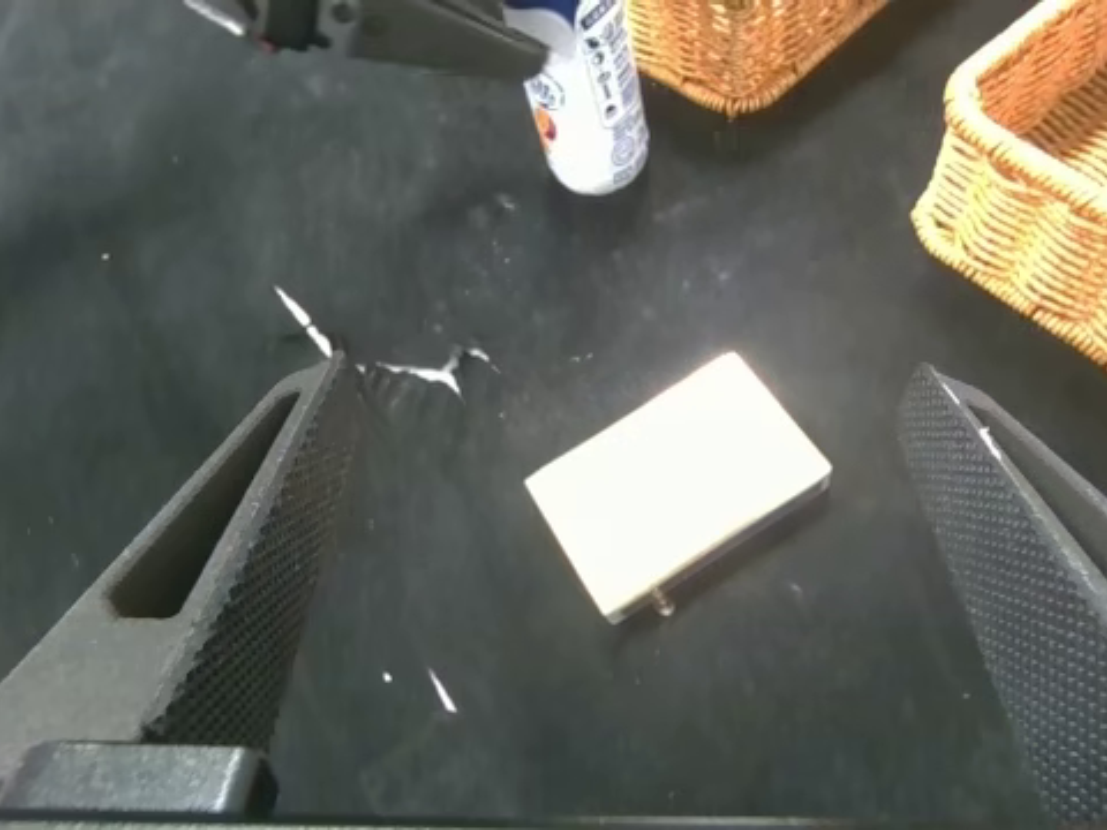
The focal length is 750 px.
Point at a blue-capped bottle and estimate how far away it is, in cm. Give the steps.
Pixel: (584, 93)
Opposite edges: (529, 102), (637, 81)
Apparent size = √((637 - 529)² + (102 - 81)²) = 110 px
True size ≈ 4.8 cm
Distance = focal length · true size / apparent size = 750 · 4.8 / 110 = 32.7 cm
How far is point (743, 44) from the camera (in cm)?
33.8
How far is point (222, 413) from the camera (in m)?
0.362
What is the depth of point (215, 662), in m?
0.079
